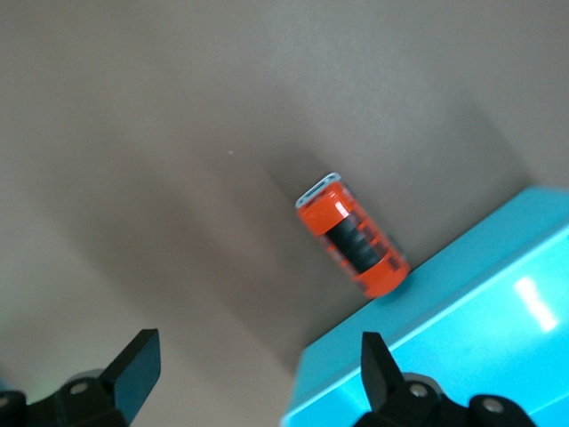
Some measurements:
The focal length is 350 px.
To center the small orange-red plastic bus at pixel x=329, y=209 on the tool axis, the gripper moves 1.9 in to the right and 1.9 in up.
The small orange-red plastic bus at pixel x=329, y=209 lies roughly 6.0 in from the fingertips.
